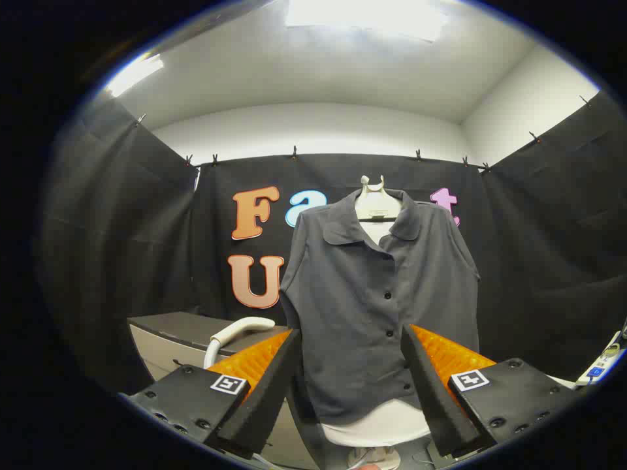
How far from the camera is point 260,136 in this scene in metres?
1.827

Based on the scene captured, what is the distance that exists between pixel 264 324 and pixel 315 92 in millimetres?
2395

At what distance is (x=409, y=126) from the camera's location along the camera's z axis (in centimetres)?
185.4

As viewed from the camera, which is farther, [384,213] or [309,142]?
[309,142]

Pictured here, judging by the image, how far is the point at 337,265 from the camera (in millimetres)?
436

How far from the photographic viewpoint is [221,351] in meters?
0.395

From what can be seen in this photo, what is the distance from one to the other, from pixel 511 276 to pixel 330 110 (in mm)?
2327

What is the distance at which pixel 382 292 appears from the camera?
1.301 ft

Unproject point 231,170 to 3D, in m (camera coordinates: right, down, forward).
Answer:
(-0.548, -0.481, 1.271)

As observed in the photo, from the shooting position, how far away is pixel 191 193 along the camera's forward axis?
1208mm

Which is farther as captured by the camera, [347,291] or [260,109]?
[260,109]

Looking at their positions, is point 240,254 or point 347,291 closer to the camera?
point 347,291

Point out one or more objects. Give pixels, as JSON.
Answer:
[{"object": "white hanger", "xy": [374, 199]}, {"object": "white power strip", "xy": [600, 368]}]

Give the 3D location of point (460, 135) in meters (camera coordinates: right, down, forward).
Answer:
(1.656, -1.412, 1.834)

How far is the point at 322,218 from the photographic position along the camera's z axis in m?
0.492

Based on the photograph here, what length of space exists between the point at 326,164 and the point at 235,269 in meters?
0.869

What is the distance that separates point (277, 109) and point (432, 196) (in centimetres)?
192.1

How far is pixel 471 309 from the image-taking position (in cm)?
32.7
